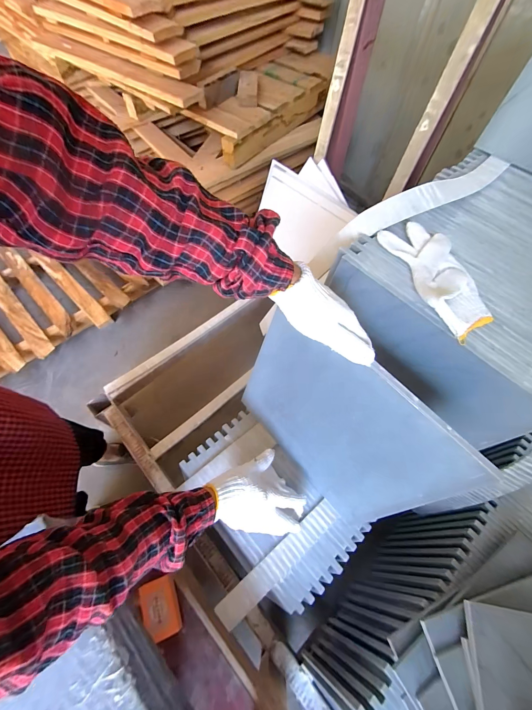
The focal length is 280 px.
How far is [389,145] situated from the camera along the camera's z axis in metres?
1.20

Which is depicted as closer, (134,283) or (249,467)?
(249,467)

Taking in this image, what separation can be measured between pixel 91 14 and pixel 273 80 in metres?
0.58

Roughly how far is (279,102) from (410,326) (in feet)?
3.21

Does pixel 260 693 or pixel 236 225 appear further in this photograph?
pixel 260 693

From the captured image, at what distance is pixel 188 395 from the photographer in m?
1.10

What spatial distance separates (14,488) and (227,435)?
404 millimetres

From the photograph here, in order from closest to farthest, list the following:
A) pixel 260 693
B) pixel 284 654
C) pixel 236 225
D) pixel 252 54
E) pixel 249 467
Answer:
pixel 236 225 < pixel 249 467 < pixel 260 693 < pixel 284 654 < pixel 252 54

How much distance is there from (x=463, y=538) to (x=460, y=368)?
0.38 metres

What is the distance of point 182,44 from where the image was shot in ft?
2.51

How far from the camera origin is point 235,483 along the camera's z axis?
0.42m

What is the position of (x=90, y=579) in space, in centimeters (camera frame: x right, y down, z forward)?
(-15.3, 19.6, 24.7)

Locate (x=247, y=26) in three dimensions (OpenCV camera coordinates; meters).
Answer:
(-0.060, -1.069, 0.919)

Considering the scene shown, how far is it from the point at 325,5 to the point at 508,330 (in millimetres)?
1304

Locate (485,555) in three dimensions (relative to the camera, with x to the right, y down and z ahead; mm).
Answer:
(382, 350, 493)

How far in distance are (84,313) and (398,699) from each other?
4.392ft

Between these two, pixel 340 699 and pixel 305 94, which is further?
pixel 305 94

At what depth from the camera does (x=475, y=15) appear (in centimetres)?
48.6

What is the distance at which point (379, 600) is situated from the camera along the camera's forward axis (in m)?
0.57

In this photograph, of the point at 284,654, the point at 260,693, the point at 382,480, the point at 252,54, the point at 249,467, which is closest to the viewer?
the point at 382,480

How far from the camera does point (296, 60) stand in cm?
107.3

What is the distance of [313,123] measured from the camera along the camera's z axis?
1.05 m

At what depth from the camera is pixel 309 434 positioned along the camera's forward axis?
0.47m
